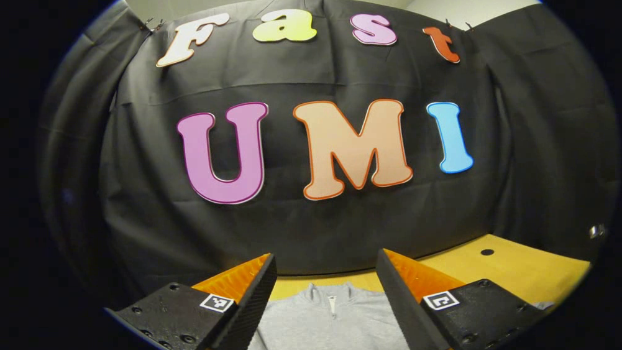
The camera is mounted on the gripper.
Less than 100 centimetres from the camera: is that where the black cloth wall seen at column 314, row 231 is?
yes
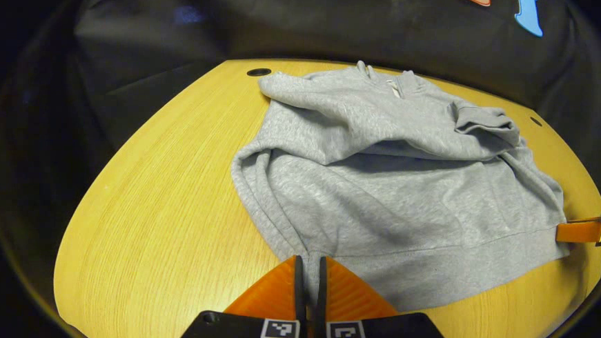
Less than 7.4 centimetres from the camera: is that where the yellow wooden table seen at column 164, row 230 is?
no
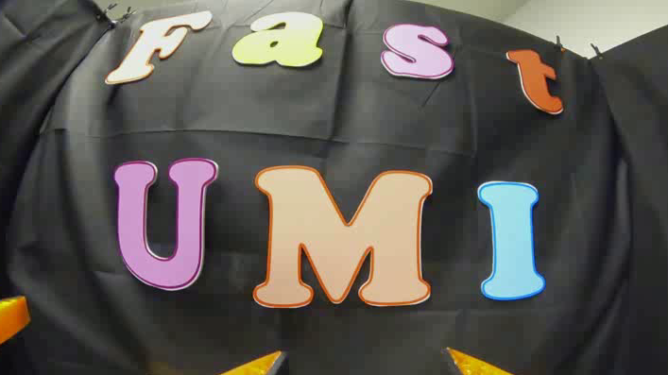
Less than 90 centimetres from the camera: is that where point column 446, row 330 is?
yes
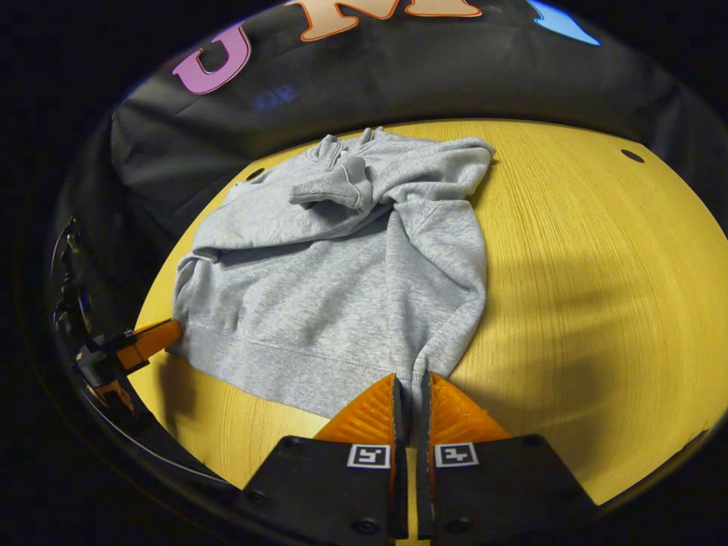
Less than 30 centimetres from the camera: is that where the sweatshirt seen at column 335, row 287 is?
yes
